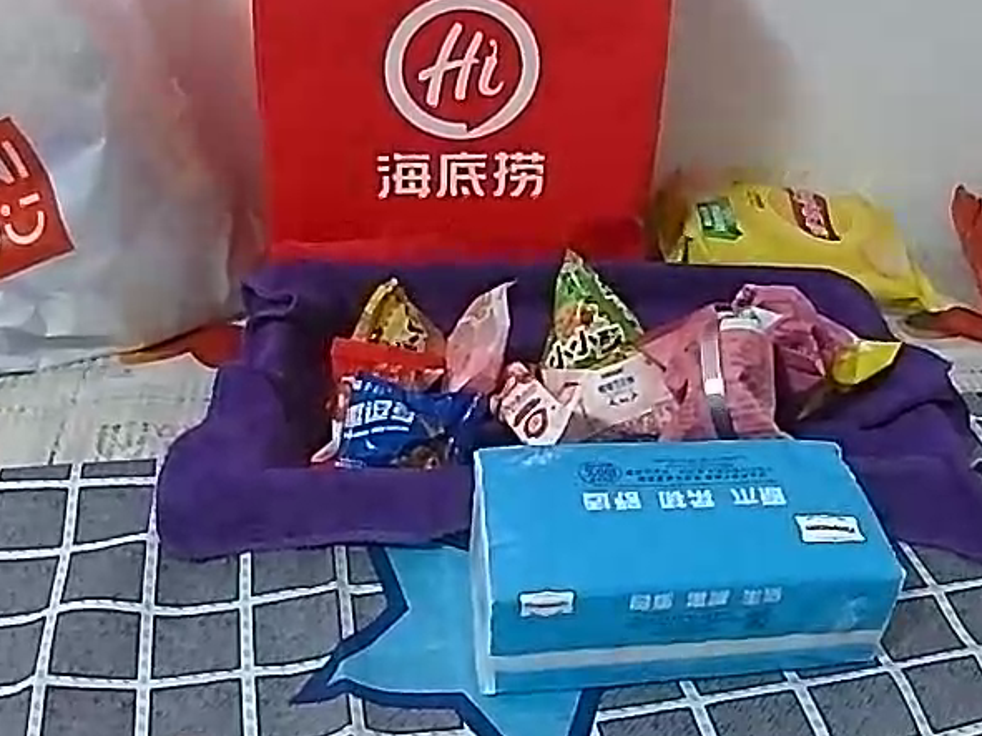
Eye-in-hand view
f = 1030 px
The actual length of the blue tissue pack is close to 0.156 m.
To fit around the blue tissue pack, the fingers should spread 0.091 m.
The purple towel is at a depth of 0.406 m.
